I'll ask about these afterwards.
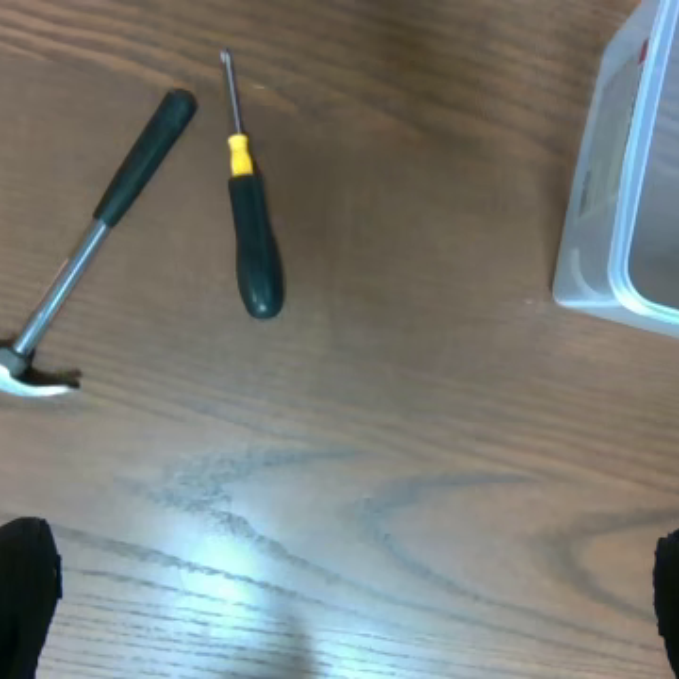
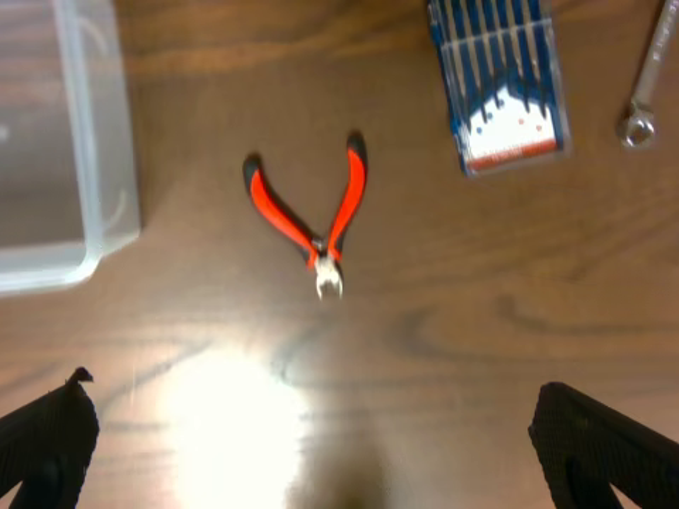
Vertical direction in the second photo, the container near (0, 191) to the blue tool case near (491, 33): up.
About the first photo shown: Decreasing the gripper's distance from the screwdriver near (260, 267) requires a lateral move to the left.
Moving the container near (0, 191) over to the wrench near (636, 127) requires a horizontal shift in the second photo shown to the right.
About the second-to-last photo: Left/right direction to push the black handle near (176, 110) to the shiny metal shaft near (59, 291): left.
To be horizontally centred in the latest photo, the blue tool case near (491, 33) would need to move left.
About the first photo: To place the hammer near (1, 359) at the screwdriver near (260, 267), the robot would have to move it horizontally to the right in the image.
